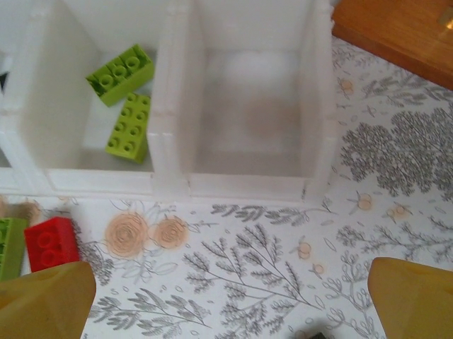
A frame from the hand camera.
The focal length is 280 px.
**Question:** Compute the lateral displacement of the lime brick seen at (129, 70) from the center of the fingertips.
**Answer:** 99 mm left.

**Question:** tcp to the lime brick seen at (129, 70) along the approach axis, how far
**Answer:** Still 225 mm.

**Question:** In gripper-forward terms, how far away is the red lego from the tips?
**Answer:** 120 mm in the pointing direction.

